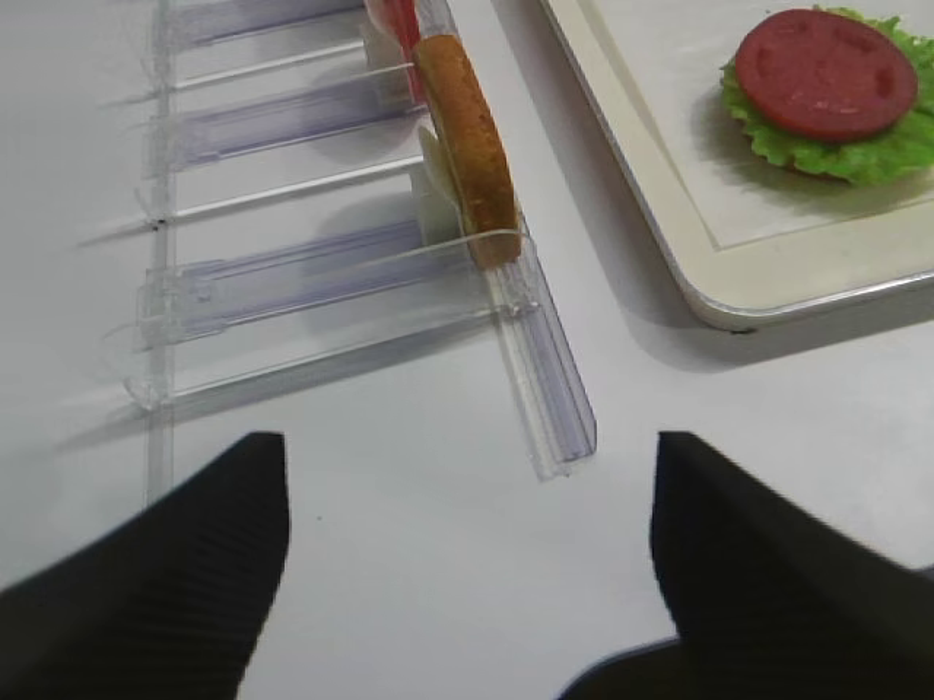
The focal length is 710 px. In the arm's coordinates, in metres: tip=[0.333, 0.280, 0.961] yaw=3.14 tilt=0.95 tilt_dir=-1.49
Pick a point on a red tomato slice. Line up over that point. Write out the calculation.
Red tomato slice: at (825, 76)
Going straight down, the gripper lands at: (518, 634)
Error right in the image ~ 0.162 m
Error up in the image ~ 0.242 m
Image right, in the arm's axes = (cos(yaw), sin(yaw)) = (cos(3.14), sin(3.14)) = (-1.000, 0.002)
Image up, in the arm's axes = (-sin(yaw), cos(yaw)) = (-0.002, -1.000)
Move = error right * image right + error up * image up = 0.162 * (-1.000, 0.002) + 0.242 * (-0.002, -1.000) = (-0.162, -0.242) m
Goal = tip + move = (0.333, 0.280) + (-0.162, -0.242) = (0.171, 0.038) m
Length of the move = sqrt((-0.162)**2 + (-0.242)**2) = 0.291 m
Lined up to begin with (within 0.02 m)? 0.291 >= 0.02, so no
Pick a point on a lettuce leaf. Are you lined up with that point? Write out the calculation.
Lettuce leaf: at (899, 152)
Going straight down, the gripper lands at: (518, 634)
Error right in the image ~ 0.186 m
Error up in the image ~ 0.197 m
Image right, in the arm's axes = (cos(yaw), sin(yaw)) = (cos(3.14), sin(3.14)) = (-1.000, 0.002)
Image up, in the arm's axes = (-sin(yaw), cos(yaw)) = (-0.002, -1.000)
Move = error right * image right + error up * image up = 0.186 * (-1.000, 0.002) + 0.197 * (-0.002, -1.000) = (-0.186, -0.197) m
Goal = tip + move = (0.333, 0.280) + (-0.186, -0.197) = (0.147, 0.083) m
Length of the move = sqrt((-0.186)**2 + (-0.197)**2) = 0.271 m
Lined up (within 0.02 m)? 0.271 >= 0.02, so no
